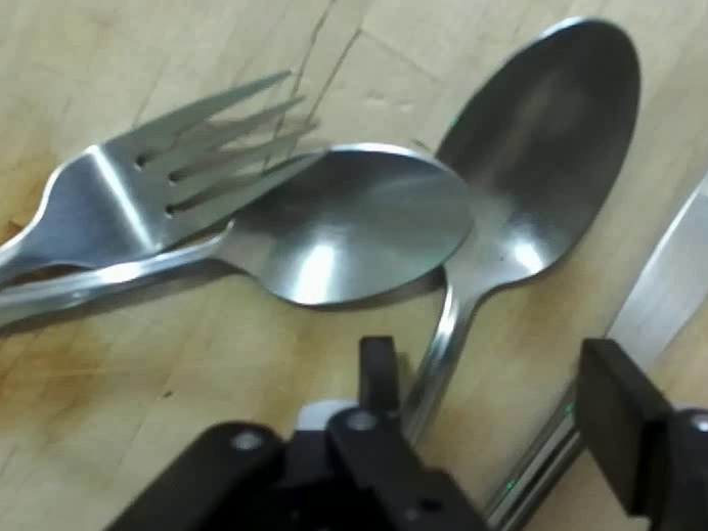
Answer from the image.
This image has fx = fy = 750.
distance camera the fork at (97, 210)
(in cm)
15.9 centimetres.
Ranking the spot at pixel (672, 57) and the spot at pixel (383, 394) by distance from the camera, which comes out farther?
The spot at pixel (672, 57).
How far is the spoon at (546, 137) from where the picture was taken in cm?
17.6 centimetres.
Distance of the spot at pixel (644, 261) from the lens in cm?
19.4 centimetres.
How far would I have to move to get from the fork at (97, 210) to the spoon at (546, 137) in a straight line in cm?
10.2 centimetres.
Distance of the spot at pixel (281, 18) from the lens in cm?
16.9 centimetres.
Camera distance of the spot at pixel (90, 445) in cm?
17.9 centimetres.
